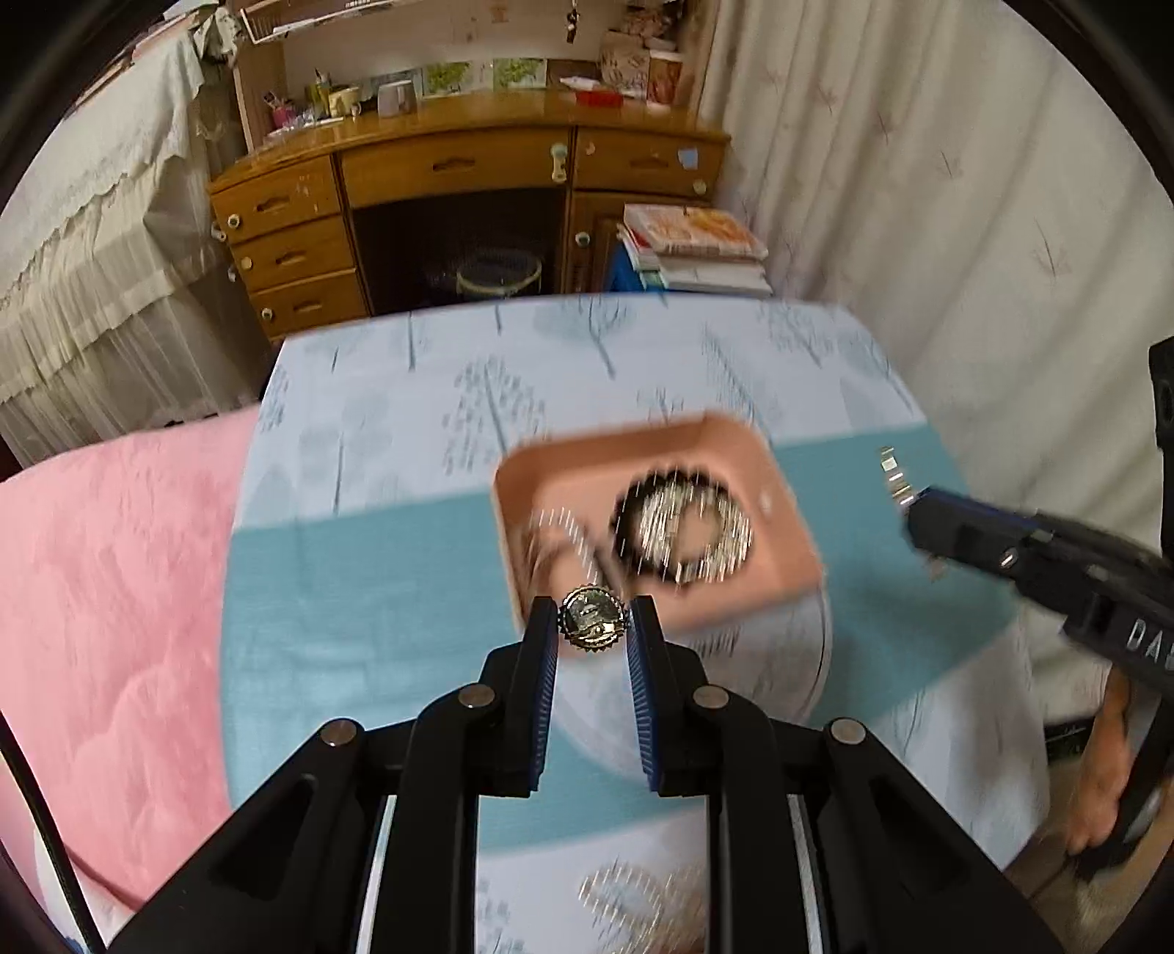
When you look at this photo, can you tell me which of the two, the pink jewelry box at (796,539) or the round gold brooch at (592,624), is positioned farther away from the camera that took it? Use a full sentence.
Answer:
Measured from the camera, the farther of the pink jewelry box at (796,539) and the round gold brooch at (592,624) is the pink jewelry box.
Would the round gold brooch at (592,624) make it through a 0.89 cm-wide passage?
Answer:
No.
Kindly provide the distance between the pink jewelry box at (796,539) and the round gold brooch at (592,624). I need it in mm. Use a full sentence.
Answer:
As the crow flies, the pink jewelry box at (796,539) to the round gold brooch at (592,624) is 185 mm.
